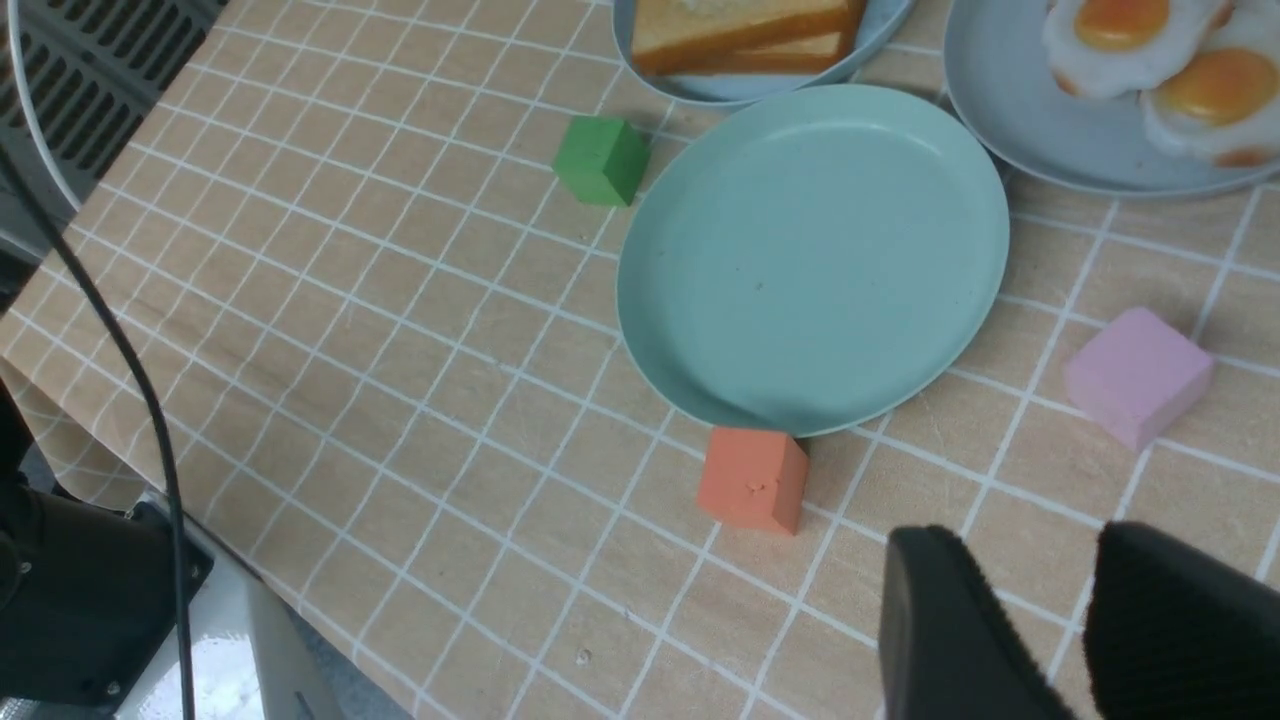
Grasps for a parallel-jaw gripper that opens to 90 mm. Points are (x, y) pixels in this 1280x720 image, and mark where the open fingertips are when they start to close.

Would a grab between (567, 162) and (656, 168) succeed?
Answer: Yes

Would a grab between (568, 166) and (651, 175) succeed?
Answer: Yes

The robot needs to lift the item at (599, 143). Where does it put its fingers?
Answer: [[558, 222], [664, 123]]

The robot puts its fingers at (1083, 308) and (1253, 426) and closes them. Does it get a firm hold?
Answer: Yes

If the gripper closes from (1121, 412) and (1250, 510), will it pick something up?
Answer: No

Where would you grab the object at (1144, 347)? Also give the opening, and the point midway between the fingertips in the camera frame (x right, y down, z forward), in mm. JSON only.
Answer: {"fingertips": [[1077, 439], [1194, 338]], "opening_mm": 59, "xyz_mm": [185, 5, 354]}

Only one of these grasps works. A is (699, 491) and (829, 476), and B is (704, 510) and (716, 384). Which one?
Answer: A

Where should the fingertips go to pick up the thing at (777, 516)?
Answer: [[761, 556], [764, 422]]

